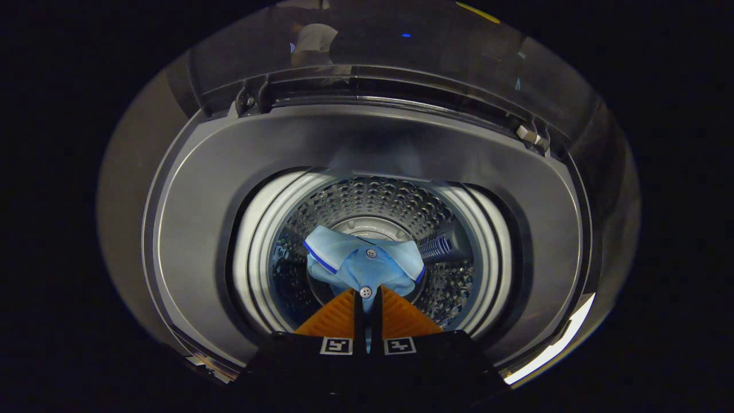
Question: 2 inches: is the point at (344, 327) farther than that from the camera?
A) Yes
B) No
Answer: A

